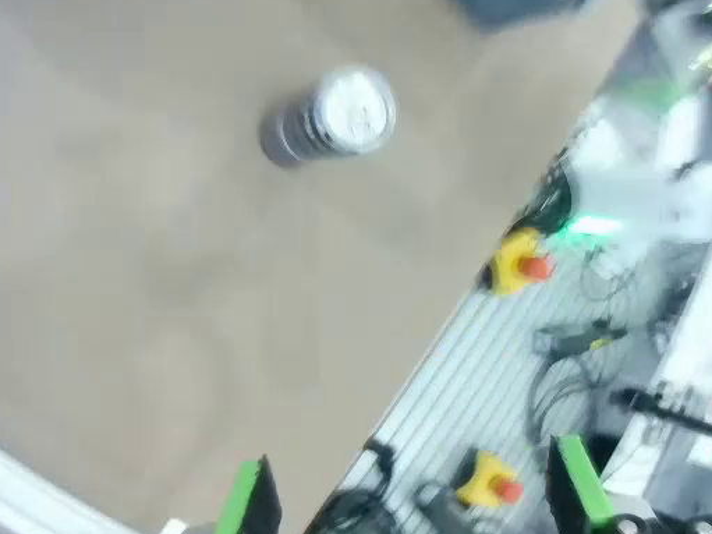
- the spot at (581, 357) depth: 34.2 inches
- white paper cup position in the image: No white paper cup visible
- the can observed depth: 12.6 inches
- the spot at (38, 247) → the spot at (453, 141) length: 16.4 inches
